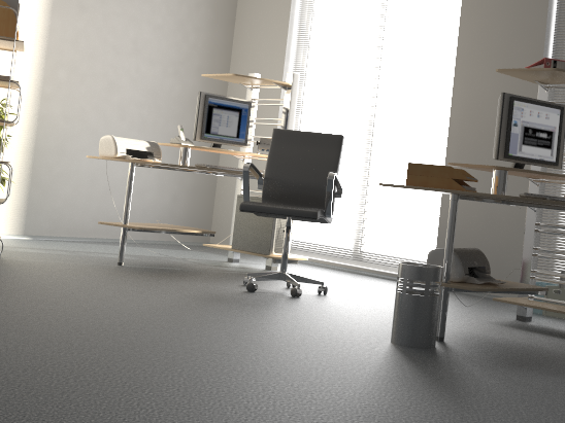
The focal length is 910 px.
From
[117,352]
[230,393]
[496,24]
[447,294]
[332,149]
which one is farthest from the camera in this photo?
[496,24]

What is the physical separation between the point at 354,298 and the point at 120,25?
12.5ft

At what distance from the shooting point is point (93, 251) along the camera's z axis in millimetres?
7302

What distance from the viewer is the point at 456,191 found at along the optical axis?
4.29 metres

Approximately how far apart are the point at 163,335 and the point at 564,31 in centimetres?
403

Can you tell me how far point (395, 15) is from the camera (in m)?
7.63

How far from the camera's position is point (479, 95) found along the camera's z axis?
6862 mm

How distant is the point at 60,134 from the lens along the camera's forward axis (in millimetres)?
7972

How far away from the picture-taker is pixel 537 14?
257 inches

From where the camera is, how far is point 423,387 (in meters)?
3.29

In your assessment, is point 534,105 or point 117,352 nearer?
point 117,352

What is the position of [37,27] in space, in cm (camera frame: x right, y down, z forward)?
(-203, -154, 773)

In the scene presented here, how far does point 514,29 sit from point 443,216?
5.05 ft

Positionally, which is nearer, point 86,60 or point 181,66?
point 86,60

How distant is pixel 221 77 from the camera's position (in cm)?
719

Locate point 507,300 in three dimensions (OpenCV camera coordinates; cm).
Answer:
(132, 52, 533)

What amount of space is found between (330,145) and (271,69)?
2786 millimetres

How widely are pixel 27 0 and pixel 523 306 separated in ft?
15.8

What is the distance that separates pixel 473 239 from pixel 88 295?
10.4 ft

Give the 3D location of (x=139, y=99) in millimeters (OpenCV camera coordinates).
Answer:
(-1299, -1031, 8456)

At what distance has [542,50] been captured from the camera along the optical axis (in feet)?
21.2

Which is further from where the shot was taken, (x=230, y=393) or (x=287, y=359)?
(x=287, y=359)

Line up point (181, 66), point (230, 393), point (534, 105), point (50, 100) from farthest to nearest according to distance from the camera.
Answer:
1. point (181, 66)
2. point (50, 100)
3. point (534, 105)
4. point (230, 393)
